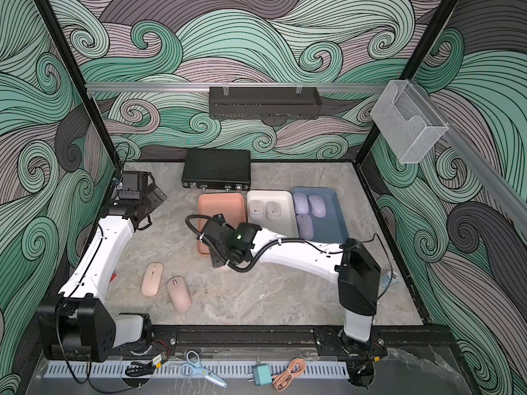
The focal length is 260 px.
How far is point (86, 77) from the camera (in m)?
0.958
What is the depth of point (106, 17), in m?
0.811
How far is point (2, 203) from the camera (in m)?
0.646
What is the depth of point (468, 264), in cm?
71.7
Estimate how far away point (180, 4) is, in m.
0.788
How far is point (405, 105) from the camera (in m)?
0.949
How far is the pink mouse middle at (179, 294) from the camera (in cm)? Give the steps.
Actual size ≈ 11.9 cm
Edges: (173, 275), (185, 312)
Apparent size = √((185 − 173)² + (312 − 275)²) = 39 px
Depth = focal length × actual size / apparent size = 260 × 11.9 / 39 = 79.3 cm
